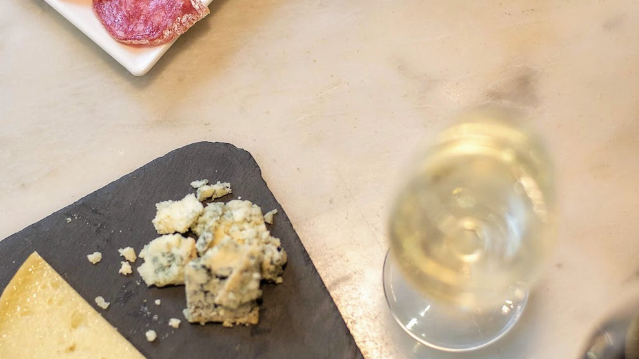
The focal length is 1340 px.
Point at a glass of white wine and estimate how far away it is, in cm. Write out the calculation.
Location: (470, 233)
Edges: (435, 347), (507, 112)
Span in the image = sqrt((507 - 435)^2 + (347 - 112)^2) = 246 px
Real span: about 8.3 cm
Depth = focal length * real span / span in the image = 1340 * 8.3 / 246 = 45.2 cm
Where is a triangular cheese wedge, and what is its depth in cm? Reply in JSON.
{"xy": [72, 350], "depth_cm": 48.8}
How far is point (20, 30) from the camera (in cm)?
54.0
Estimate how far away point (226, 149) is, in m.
0.510
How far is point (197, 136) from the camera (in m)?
0.520
